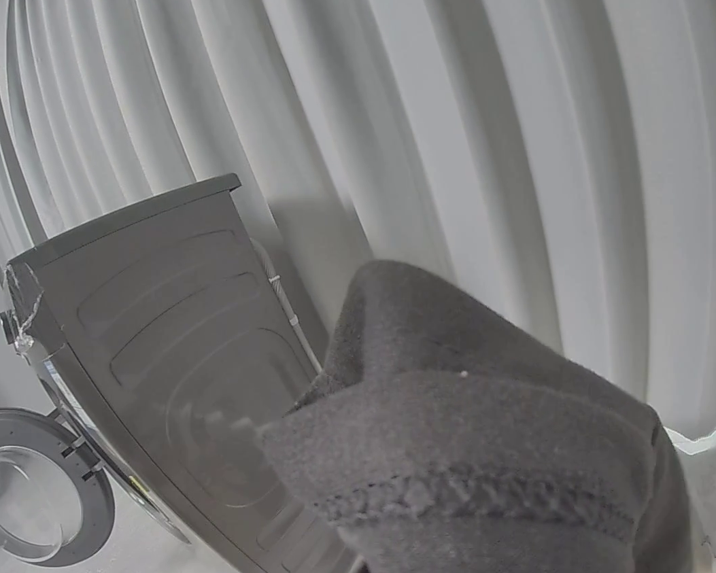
1. Guess how far pixel (x=239, y=569) is from the lens. Reply in plain English.
Somewhere near 490 mm.
2. what depth is pixel (x=629, y=188) at
Reply in plain English.
Pixel (x=629, y=188) sits about 470 mm away.
3. Which is at less depth: pixel (x=315, y=359) or pixel (x=216, y=282)? Reply in plain English.
Pixel (x=216, y=282).
4. Which one is closer up, pixel (x=277, y=94) or pixel (x=145, y=522)? Reply in plain English.
Pixel (x=277, y=94) is closest.
5. Camera distance of pixel (x=111, y=344)? Reply in plain English.
Roughly 446 mm.
6. How far does pixel (x=239, y=569) sit from pixel (x=629, y=188)? Reply in plain English.
Best guess: 932 mm.
